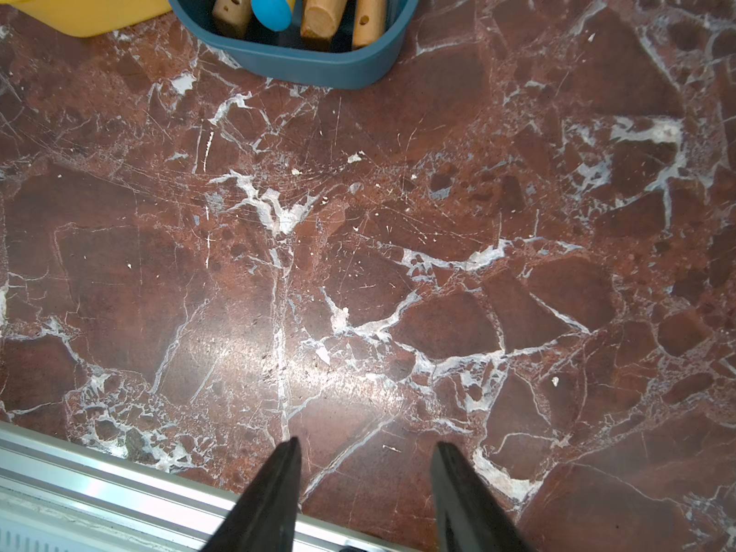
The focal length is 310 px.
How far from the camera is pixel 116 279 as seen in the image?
285 millimetres

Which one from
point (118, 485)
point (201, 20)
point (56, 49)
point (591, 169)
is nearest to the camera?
point (201, 20)

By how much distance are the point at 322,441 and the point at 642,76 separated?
380mm

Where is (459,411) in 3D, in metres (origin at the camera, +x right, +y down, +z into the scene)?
(0.080, 0.111, 0.273)

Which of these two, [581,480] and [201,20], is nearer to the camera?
[201,20]

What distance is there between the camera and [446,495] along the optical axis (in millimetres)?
82

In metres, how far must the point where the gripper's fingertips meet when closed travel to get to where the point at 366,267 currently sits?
0.182

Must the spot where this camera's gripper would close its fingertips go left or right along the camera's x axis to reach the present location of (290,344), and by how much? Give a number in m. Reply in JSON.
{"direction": "left", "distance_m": 0.069}

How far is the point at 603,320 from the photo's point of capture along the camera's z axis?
25.7 cm

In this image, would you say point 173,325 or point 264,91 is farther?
point 173,325

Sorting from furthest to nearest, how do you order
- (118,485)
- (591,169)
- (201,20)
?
(118,485), (591,169), (201,20)

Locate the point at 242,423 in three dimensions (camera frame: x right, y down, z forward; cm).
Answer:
(-11.9, 13.0, 29.0)

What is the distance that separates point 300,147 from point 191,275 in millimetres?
145

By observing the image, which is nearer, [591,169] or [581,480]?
[591,169]

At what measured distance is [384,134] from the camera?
25.5 cm

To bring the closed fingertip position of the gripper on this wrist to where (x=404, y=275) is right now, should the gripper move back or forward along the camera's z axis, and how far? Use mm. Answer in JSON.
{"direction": "forward", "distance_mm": 171}

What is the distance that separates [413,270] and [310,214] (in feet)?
0.324

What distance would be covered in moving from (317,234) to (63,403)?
300 millimetres

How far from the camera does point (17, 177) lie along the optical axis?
0.926 ft

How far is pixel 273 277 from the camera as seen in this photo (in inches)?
10.78

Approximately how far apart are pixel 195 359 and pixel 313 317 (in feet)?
0.391

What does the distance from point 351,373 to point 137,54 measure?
1.036ft

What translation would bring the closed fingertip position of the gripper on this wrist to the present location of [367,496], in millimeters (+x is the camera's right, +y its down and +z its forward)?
(0, 140, 192)

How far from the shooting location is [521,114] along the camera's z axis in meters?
0.247

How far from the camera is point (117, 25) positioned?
0.823 ft

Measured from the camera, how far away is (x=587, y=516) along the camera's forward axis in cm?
27.4

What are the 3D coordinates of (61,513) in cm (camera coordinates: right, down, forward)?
(-31.1, 22.4, 30.8)
